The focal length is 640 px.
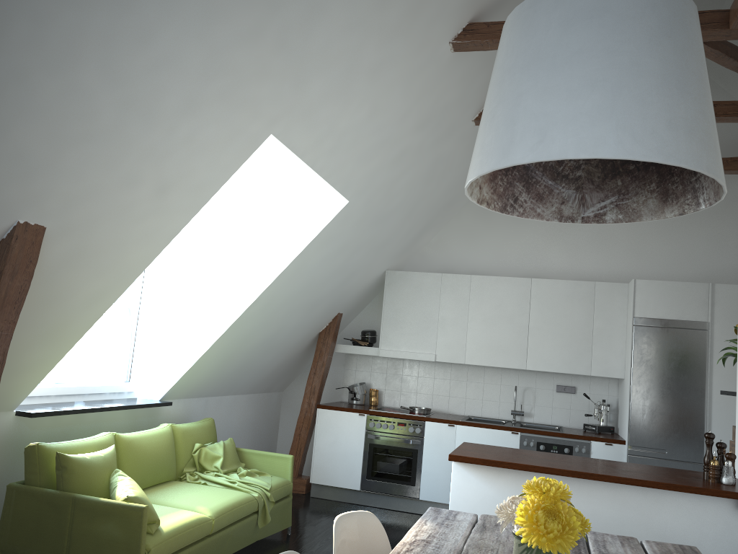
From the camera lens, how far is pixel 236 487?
449 centimetres

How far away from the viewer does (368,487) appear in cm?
620

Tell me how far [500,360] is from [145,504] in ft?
12.8

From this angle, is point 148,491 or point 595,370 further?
point 595,370

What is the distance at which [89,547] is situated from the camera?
3.21m

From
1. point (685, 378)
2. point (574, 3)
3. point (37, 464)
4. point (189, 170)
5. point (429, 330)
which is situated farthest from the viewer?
point (429, 330)

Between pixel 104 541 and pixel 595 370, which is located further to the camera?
pixel 595 370

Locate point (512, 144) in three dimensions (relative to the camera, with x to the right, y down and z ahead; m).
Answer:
(0.37, -0.34, 1.63)

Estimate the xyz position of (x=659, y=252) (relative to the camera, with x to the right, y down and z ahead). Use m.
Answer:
(2.95, -0.25, 6.51)

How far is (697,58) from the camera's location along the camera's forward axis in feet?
5.36

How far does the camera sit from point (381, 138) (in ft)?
14.6

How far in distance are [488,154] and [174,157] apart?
72.4 inches

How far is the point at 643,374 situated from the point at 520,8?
4668mm

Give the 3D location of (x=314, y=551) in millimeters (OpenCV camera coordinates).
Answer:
(-398, 2004, 4671)

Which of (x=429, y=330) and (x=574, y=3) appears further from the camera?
(x=429, y=330)

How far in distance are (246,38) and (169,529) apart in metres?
2.53

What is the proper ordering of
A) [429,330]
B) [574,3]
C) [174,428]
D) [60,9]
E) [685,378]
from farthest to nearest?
1. [429,330]
2. [685,378]
3. [174,428]
4. [60,9]
5. [574,3]

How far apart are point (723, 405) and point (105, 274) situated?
5052mm

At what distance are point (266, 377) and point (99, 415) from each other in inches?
91.6

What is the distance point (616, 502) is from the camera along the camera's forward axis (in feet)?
11.6

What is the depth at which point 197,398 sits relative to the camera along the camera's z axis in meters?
5.56

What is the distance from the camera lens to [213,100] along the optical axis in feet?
9.65

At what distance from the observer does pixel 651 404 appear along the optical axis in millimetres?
5619
